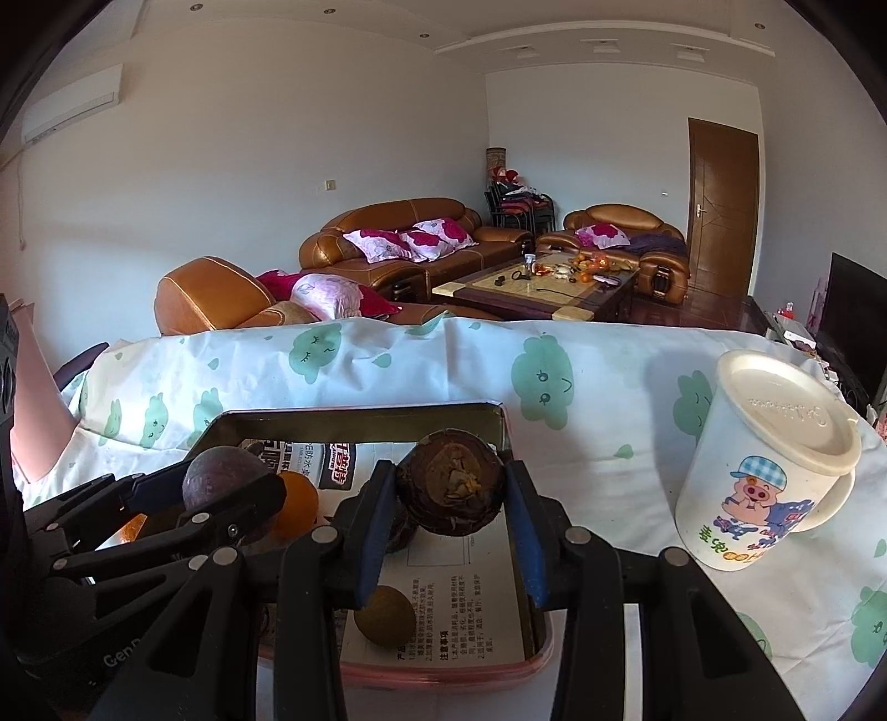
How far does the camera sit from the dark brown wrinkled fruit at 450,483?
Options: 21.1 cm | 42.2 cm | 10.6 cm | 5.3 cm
10.6 cm
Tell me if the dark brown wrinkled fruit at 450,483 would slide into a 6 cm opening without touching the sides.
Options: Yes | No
Yes
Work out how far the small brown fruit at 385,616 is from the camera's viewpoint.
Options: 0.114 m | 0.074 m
0.114 m
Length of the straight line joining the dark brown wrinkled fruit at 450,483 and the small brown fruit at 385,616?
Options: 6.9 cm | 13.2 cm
6.9 cm
